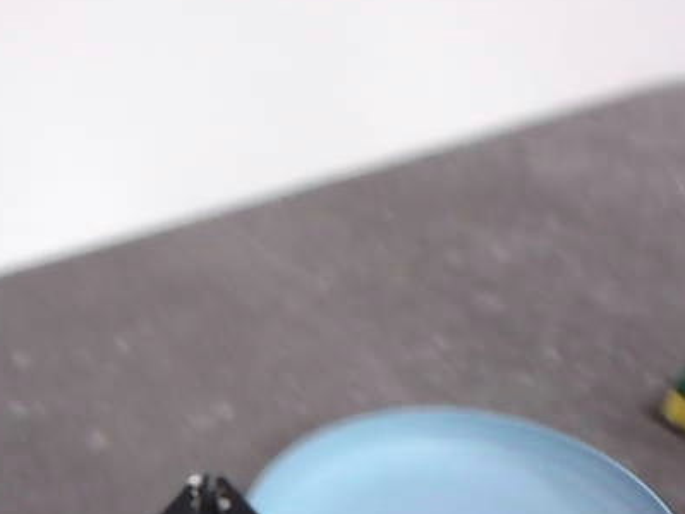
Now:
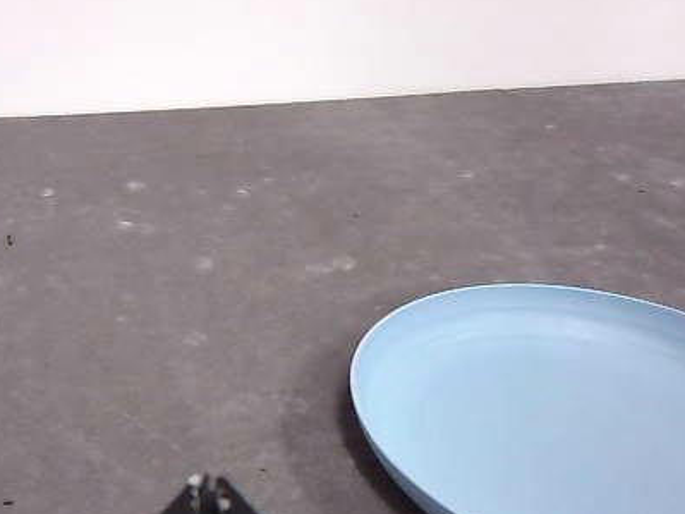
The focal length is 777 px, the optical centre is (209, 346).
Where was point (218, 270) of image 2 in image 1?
[112, 445]
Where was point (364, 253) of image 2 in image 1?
[240, 395]
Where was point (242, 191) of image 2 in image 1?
[123, 345]
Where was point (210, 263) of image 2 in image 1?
[103, 439]
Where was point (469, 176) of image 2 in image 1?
[323, 284]
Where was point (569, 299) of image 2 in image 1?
[415, 424]
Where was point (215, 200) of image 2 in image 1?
[98, 361]
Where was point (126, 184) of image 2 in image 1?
[13, 361]
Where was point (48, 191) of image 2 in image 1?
out of view
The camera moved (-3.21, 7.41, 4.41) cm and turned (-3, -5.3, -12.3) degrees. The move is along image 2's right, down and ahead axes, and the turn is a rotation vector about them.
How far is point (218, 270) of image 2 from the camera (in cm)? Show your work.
Match in image 1: (112, 445)
Lens distortion: small
Corrected for the turn = (112, 445) rotated by (3, 5.3, 12.3) degrees = (170, 389)
Disparity in y = 389 − 270 = 119 px
Pixels from centre = 389 − 346 = 43 px
Depth = (focal length × move down − pixels from centre × move ahead) / disparity = (777 × 7.41 − 43 × 4.41) / 119 = (5757.57 − 189.63) / 119 = 5567.94 / 119 = 46.8 cm
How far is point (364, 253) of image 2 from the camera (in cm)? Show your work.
Match in image 1: (240, 395)
Lens distortion: small
Corrected for the turn = (240, 395) rotated by (3, 5.3, 12.3) degrees = (305, 368)
Disparity in y = 368 − 253 = 115 px
Pixels from centre = 368 − 346 = 22 px
Depth = (focal length × move down − pixels from centre × move ahead) / disparity = (777 × 7.41 − 22 × 4.41) / 115 = (5757.57 − 97.02) / 115 = 5660.55 / 115 = 49.2 cm
